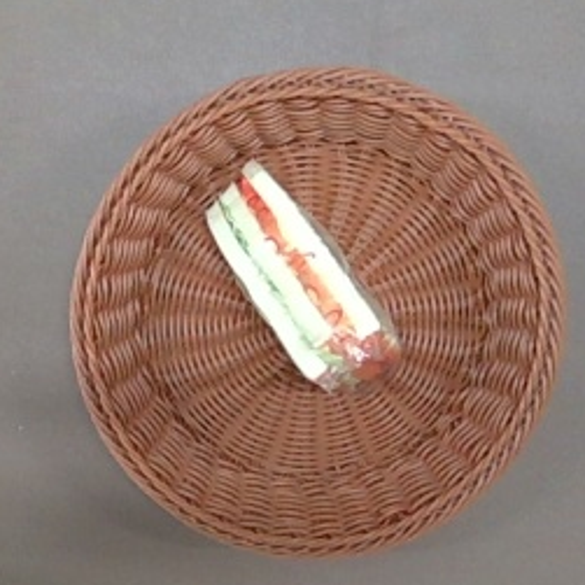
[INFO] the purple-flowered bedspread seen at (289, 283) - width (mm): Not found.
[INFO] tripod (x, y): Not found.
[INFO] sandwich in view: YES.
